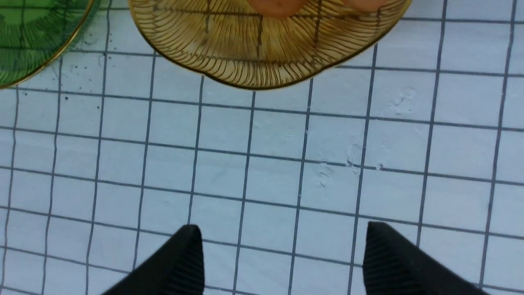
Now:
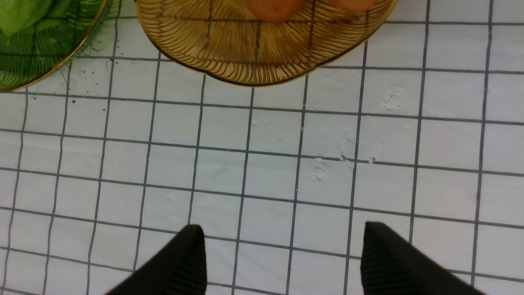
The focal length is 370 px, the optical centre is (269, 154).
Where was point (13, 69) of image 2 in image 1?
[2, 63]
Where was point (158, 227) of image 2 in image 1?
[156, 230]
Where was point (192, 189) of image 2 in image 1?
[191, 192]
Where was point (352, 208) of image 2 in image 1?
[357, 215]
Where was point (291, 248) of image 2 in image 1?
[294, 254]
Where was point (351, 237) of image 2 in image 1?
[355, 245]
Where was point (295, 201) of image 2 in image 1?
[298, 207]
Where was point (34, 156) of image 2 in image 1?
[28, 154]
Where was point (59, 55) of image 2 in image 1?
[50, 48]
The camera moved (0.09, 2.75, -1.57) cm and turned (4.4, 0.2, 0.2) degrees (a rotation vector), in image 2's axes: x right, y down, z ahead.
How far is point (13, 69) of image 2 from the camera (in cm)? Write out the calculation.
Match in image 1: (2, 63)
Lens distortion: small
Without the rotation = (2, 63) rotated by (-4.4, -0.2, -0.2) degrees = (4, 93)
Disparity in y = 93 - 69 = 24 px
Pixels from centre = 93 - 154 = -61 px
Depth = (focal length · move down - pixels from centre · move ahead) / disparity = (370 · 2.75 - (-61) · (-1.57)) / 24 = (1017.5 - 95.77) / 24 = 921.73 / 24 = 38.4 cm
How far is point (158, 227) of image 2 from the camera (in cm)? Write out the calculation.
Match in image 1: (156, 230)
Lens distortion: small
Without the rotation = (156, 230) rotated by (-4.4, -0.2, -0.2) degrees = (153, 261)
Disparity in y = 261 - 227 = 34 px
Pixels from centre = 261 - 154 = 107 px
Depth = (focal length · move down - pixels from centre · move ahead) / disparity = (370 · 2.75 - 107 · (-1.57)) / 34 = (1017.5 - (-167.99)) / 34 = 1185.49 / 34 = 34.9 cm
